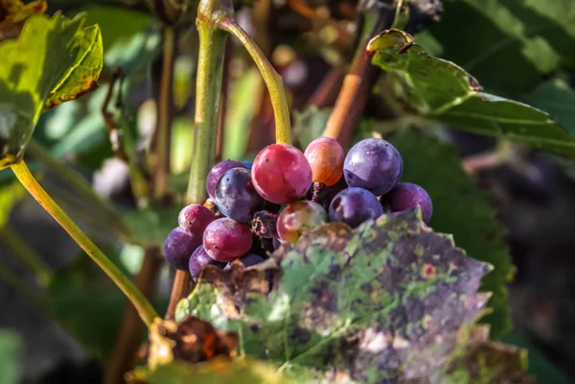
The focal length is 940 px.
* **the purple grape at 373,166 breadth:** 1.4 centimetres.
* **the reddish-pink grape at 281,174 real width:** 1.4 centimetres.
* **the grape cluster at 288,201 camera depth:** 21.3 centimetres.
